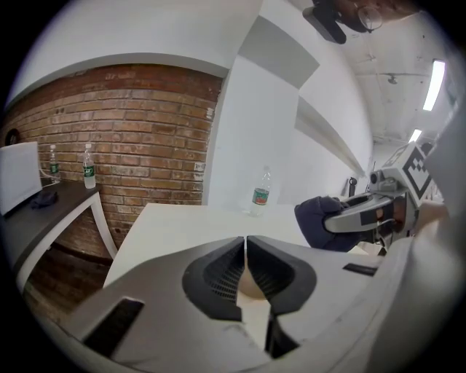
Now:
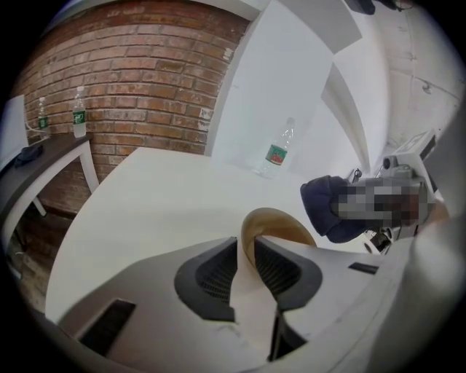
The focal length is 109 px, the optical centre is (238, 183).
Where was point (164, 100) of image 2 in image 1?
[163, 159]
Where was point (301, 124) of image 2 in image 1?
[279, 161]
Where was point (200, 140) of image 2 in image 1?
[197, 189]
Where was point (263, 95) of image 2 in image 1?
[241, 148]
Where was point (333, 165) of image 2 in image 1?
[325, 181]
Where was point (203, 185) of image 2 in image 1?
[203, 234]
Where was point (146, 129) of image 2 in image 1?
[150, 183]
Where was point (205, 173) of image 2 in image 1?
[204, 222]
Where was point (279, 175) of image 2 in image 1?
[267, 211]
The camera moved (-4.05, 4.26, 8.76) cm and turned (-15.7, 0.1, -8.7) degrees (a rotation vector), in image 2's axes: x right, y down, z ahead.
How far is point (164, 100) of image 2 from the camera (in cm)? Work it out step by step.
In image 1: (163, 159)
Lens distortion: too large to triangulate
Depth by eye ≈ 34.8 cm
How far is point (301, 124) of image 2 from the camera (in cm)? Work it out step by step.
In image 1: (279, 161)
Lens distortion: too large to triangulate
Depth by eye ≈ 43.5 cm
